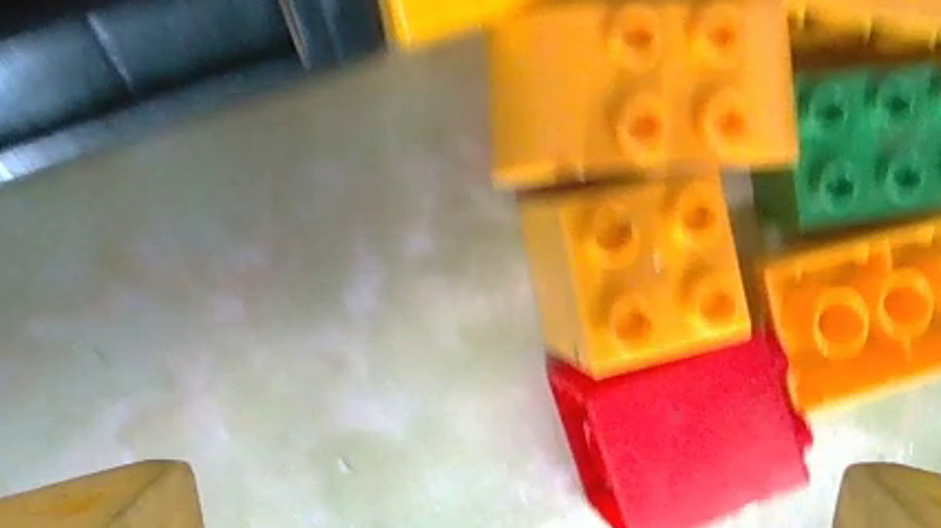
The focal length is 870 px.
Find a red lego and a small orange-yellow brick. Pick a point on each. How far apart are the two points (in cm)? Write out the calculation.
Red lego: pixel (699, 436), depth ≈ 16.4 cm
Small orange-yellow brick: pixel (635, 270), depth ≈ 15.6 cm
Difference in the image plane ≈ 3.5 cm
Depth difference = 16.4 - 15.6 = 0.8 cm
Straight-line distance = sqrt(difference in the image plane^2 + depth difference^2) = sqrt(3.5^2 + 0.8^2) = 3.6 cm
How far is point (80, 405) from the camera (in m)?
0.17
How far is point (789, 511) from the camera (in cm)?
20.1
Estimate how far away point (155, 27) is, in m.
0.14
